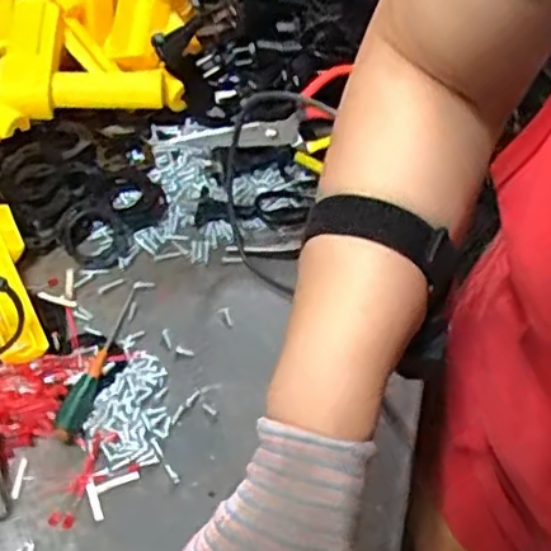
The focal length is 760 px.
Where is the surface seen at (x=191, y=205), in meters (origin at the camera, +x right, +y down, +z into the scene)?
(-0.070, -0.057, 0.630)

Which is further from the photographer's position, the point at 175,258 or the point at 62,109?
the point at 62,109

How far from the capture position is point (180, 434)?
49.3cm

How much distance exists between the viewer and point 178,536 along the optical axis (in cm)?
45.2

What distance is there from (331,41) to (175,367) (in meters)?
0.316

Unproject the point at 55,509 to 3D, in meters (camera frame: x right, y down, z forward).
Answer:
(-0.133, 0.142, 0.448)

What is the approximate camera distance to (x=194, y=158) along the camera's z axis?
2.199 feet

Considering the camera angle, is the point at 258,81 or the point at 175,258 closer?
the point at 175,258

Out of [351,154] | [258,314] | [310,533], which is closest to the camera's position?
[310,533]

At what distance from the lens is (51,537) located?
435 mm

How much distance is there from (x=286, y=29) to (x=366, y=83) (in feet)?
0.994

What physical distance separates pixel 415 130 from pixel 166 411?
252mm

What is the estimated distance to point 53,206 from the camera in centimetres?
60.2

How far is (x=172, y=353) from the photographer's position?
53.5 cm

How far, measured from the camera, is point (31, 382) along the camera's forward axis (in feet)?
1.584

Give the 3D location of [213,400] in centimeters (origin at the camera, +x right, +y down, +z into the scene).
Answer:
(-4.2, 8.5, 51.2)

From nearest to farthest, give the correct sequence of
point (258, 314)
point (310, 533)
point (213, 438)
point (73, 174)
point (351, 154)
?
point (310, 533), point (351, 154), point (213, 438), point (258, 314), point (73, 174)

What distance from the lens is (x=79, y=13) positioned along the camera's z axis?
2.267ft

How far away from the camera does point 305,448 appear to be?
319 mm

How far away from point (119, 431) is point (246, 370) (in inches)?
3.94

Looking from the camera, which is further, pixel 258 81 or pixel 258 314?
pixel 258 81

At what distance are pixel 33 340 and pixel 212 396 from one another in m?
0.125

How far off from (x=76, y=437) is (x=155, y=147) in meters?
0.302
